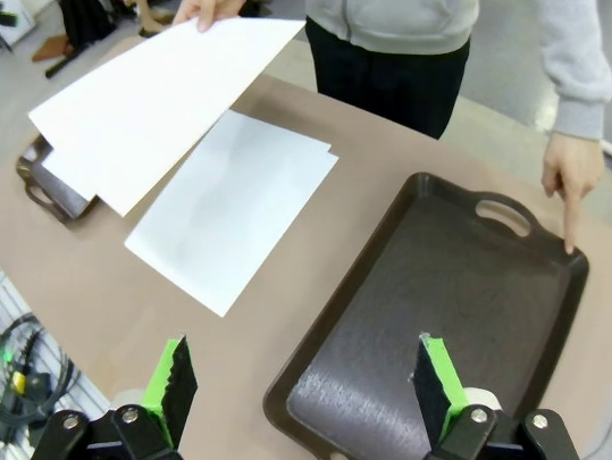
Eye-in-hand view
How far off is the spot at (404, 417) from whoever took this picture?
A) 26 cm B) 10 cm C) 43 cm D) 16 cm
Answer: C)
I'd like to know the distance between the spot at (595, 247) and the wrists at (580, 132).
A) 71 cm B) 37 cm C) 20 cm D) 136 cm
Answer: C)
At what distance from the camera does the wrists at (580, 132) appear?
A) 24 cm B) 40 cm
Answer: B)
At what distance from the camera does the spot at (500, 64) appear?
A) 51 cm B) 188 cm C) 361 cm D) 98 cm
Answer: B)
i need the depth for the spot at (567, 120)
A) 19 cm B) 88 cm C) 41 cm
Answer: C)
Which has the lower depth value, the spot at (47, 57) or the spot at (595, 247)?
A) the spot at (47, 57) B) the spot at (595, 247)
Answer: B)
Estimate the distance from the camera to the spot at (561, 398).
A) 24 cm B) 41 cm C) 124 cm D) 71 cm
Answer: B)
